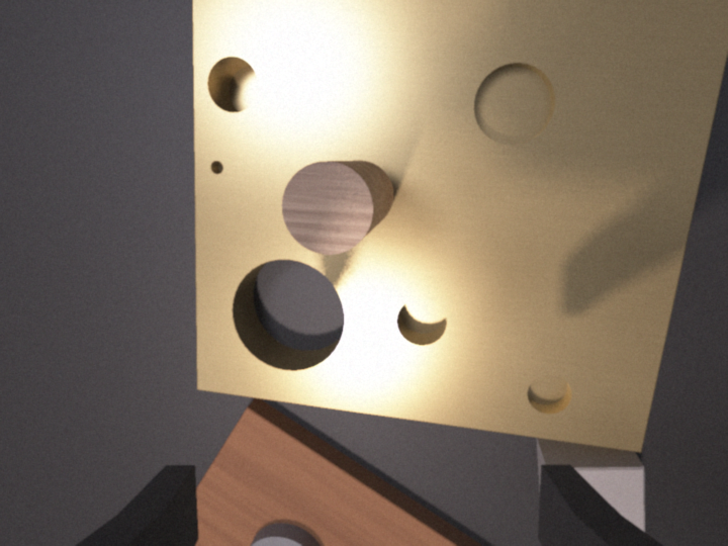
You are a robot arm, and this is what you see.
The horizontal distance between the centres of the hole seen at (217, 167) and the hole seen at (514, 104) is 0.110 metres.
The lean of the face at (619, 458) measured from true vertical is 0 degrees.
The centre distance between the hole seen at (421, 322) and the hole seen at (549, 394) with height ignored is 0.055 metres.
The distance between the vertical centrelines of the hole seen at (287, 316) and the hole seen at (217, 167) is 0.064 metres.
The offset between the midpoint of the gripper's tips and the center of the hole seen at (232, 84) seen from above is 0.121 metres.
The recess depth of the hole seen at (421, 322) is 0.014 metres.
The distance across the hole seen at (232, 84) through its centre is 0.020 metres.
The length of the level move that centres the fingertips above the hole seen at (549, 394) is 0.057 metres.
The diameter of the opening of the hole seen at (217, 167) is 0.005 metres.
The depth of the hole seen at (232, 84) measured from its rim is 0.019 metres.
